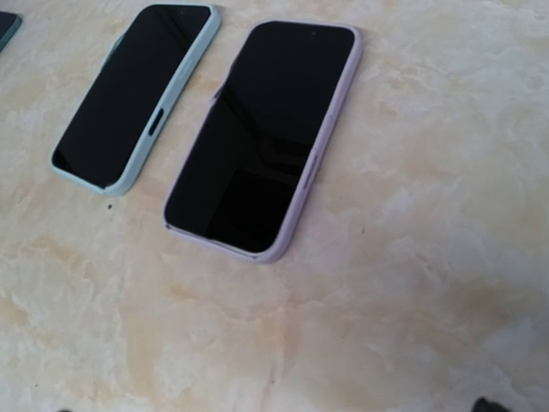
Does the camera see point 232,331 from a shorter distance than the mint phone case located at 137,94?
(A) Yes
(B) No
(A)
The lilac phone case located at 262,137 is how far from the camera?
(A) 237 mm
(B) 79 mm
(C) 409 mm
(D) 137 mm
(A)
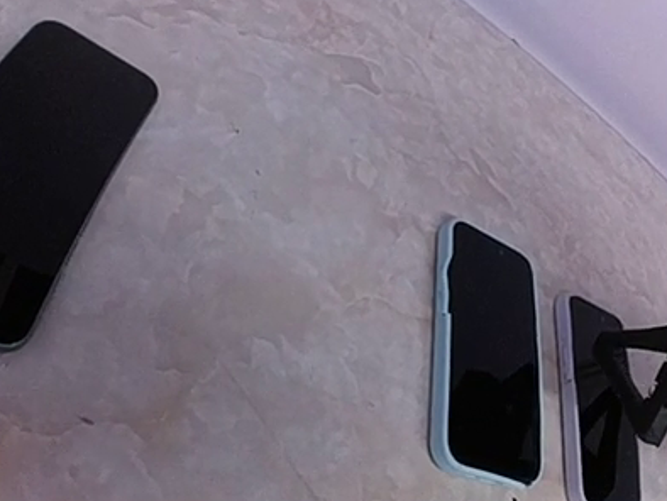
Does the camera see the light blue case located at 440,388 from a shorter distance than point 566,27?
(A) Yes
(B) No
(A)
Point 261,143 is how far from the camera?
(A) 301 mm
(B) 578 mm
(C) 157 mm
(A)
